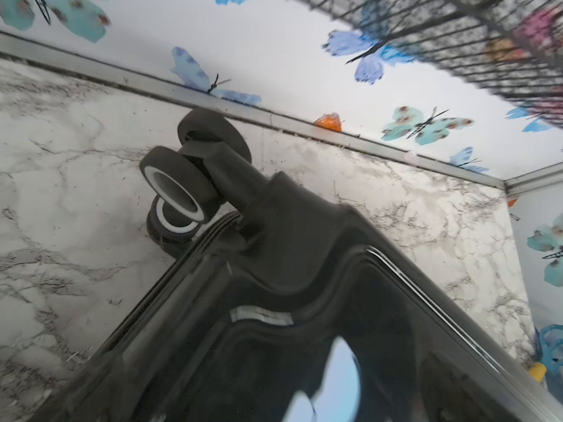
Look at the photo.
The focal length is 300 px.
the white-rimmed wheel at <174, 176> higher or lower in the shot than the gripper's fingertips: higher
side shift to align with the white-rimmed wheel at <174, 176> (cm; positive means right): -5.1
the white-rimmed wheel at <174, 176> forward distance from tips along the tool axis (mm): 87
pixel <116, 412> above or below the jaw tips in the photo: below
